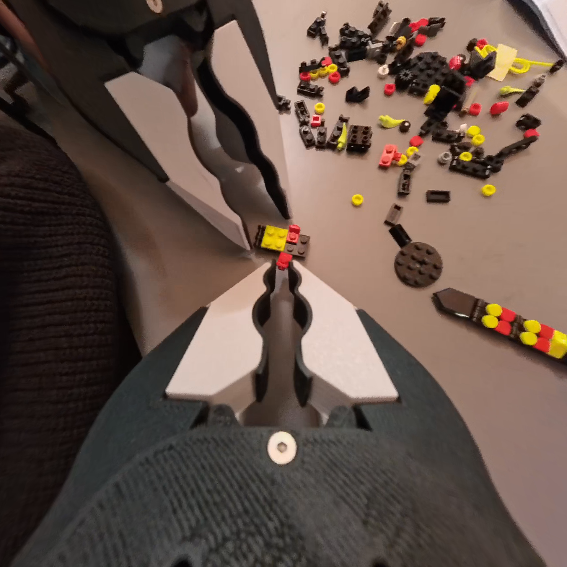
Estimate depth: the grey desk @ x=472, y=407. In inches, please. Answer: Looks like 6.0 in.
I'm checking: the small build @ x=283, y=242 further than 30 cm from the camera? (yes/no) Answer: no
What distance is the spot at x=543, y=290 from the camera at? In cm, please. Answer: The camera is 16.3 cm from the spot at x=543, y=290.
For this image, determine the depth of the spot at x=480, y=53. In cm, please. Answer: It's 19.5 cm away.
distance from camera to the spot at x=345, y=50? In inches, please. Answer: The depth is 8.0 in.
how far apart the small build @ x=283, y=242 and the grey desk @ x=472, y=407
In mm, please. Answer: approx 163 mm
